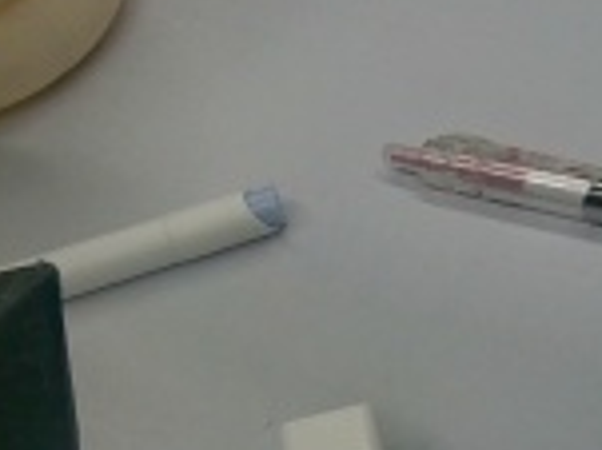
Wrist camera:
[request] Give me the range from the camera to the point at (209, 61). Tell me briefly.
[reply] Around 27.1 centimeters.
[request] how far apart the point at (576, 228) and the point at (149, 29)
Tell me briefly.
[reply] 15.7 centimeters
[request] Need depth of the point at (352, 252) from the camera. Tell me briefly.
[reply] The camera is 21.2 centimeters from the point at (352, 252).
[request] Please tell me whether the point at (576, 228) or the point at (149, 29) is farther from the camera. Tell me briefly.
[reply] The more distant is the point at (149, 29).
